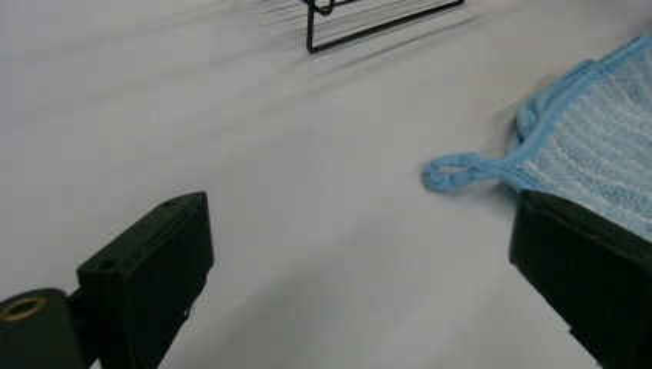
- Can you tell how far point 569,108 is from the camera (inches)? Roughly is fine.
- Around 8 in.
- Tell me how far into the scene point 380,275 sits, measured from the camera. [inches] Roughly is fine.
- Somewhere near 6 in.
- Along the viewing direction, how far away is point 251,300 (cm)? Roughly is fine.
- It's roughly 14 cm from the lens.
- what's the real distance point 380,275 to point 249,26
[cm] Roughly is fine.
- About 22 cm apart.
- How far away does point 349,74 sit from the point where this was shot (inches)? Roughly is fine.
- 10 in, roughly.
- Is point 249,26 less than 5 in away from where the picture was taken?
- No.
